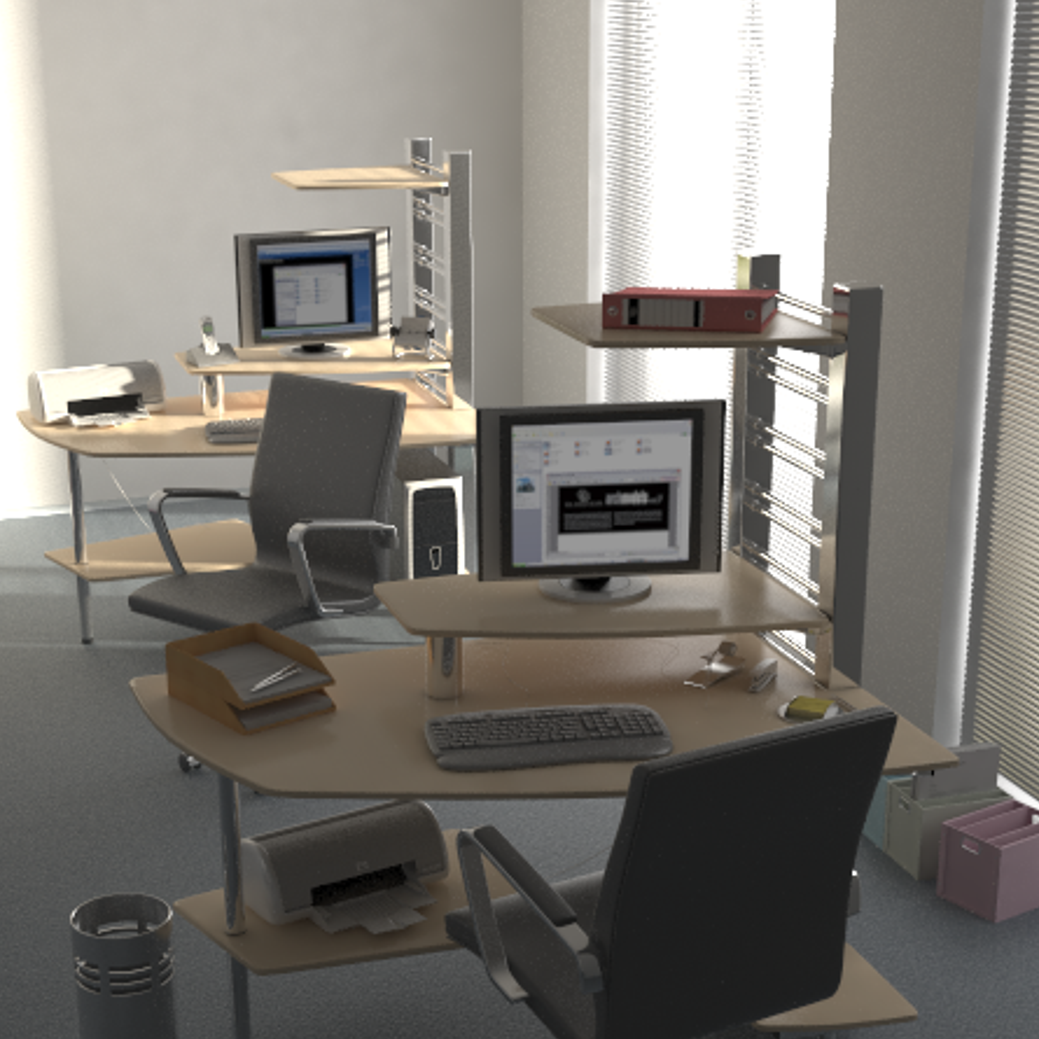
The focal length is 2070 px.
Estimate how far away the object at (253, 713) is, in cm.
434.8
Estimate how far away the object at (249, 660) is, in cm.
432.9
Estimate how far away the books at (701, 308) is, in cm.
425.9
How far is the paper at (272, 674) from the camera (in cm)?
433.4
